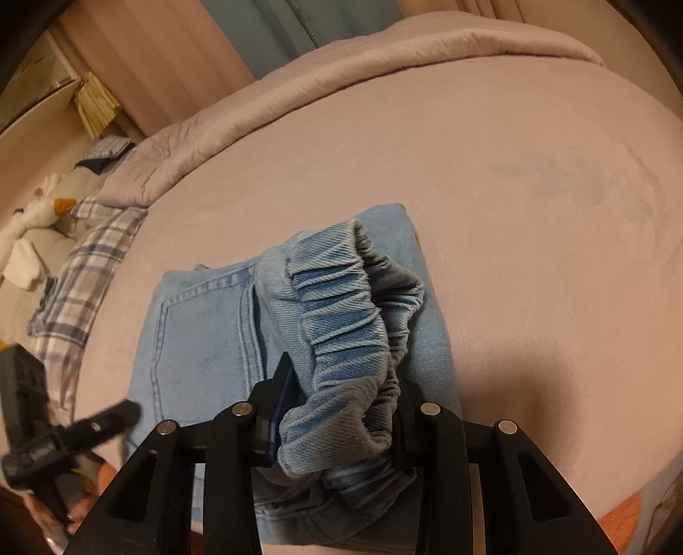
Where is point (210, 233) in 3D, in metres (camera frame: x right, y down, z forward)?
(-0.163, -0.073, 0.296)

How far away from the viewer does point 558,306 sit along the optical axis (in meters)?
0.096

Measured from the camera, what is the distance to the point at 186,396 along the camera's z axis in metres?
0.148

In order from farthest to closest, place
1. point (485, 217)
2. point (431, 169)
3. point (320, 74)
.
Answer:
point (320, 74) → point (431, 169) → point (485, 217)

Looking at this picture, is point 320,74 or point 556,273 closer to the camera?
point 556,273

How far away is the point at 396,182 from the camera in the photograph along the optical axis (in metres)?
0.194

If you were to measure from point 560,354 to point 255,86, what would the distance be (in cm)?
117.0

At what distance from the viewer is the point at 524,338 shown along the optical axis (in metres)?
0.098

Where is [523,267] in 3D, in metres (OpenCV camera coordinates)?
(0.095, -0.013, 0.114)

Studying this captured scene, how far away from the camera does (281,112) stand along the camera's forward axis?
47.8 cm

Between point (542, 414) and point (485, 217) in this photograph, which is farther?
point (485, 217)

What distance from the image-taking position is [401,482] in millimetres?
77

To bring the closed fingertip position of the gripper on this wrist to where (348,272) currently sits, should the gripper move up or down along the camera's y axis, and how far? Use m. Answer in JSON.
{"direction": "up", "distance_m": 0.043}

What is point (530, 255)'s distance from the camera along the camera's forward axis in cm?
11.5

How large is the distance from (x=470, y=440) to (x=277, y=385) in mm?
67

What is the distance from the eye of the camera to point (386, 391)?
3.37 inches

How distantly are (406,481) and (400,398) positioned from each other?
3.4 cm

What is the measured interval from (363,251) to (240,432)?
0.074 metres

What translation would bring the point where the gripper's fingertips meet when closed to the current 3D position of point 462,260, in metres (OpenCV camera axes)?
(0.065, -0.054, 0.004)

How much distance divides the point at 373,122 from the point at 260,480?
355 millimetres

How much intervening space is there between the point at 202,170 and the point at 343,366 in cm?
63.7

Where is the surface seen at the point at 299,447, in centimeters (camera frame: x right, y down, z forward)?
(-1.2, 4.7, 7.0)

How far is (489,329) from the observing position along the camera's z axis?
0.354 feet

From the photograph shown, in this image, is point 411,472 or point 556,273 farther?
point 556,273

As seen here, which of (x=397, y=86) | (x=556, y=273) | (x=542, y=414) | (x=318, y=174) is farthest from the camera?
(x=397, y=86)

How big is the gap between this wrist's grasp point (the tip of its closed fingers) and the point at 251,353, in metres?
0.054

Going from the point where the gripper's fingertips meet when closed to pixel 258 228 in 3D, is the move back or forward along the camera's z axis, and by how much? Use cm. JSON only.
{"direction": "forward", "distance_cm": 11.8}
